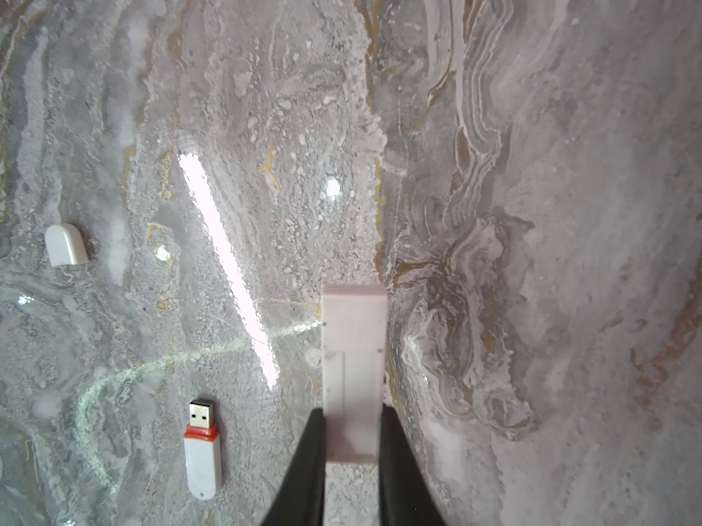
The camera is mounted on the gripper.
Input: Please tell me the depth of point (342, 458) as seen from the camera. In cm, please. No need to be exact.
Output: 8
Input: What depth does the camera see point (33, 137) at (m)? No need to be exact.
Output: 0.14
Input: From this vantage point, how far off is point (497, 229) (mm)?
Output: 127
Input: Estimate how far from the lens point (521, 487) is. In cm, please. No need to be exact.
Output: 15
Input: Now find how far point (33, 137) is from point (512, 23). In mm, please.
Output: 223
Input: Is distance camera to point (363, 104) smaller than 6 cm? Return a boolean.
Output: false
